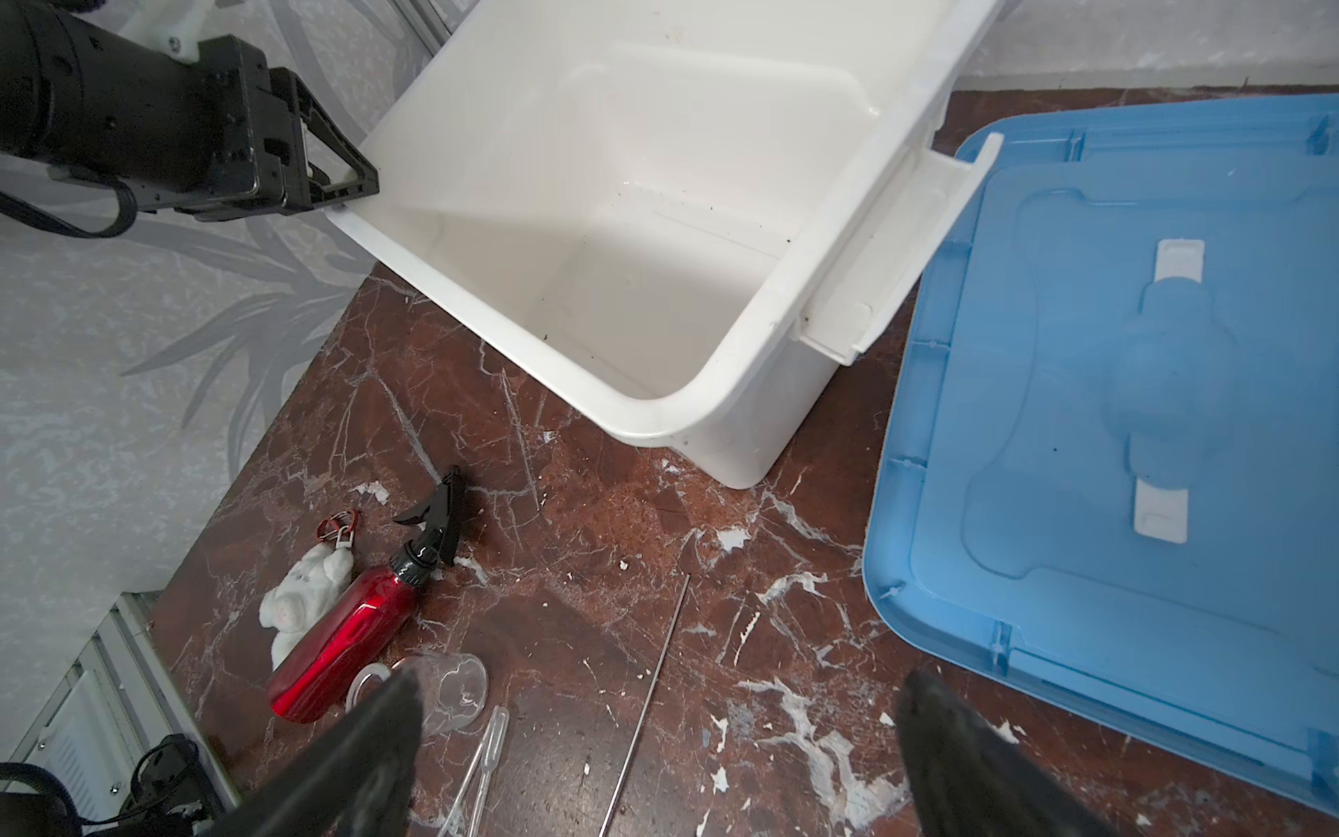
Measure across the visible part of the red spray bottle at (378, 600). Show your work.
Actual size ≈ 4.7 cm
Edges: (354, 580), (404, 621)
Apparent size = sqrt((404 - 354)^2 + (621 - 580)^2) = 65 px
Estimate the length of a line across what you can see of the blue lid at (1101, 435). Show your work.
Actual size ≈ 33.9 cm
Edges: (1101, 110), (1101, 722)
Apparent size = 722 - 110 = 612 px
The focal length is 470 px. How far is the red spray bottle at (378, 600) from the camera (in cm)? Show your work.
Distance from the camera = focal length * actual size / apparent size = 470 * 4.7 / 65 = 34.0 cm
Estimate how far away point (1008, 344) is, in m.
0.282
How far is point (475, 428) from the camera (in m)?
0.425
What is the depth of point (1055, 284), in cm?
28.4
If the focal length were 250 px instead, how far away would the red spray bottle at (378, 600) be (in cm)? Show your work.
Distance from the camera = focal length * actual size / apparent size = 250 * 4.7 / 65 = 18.1 cm
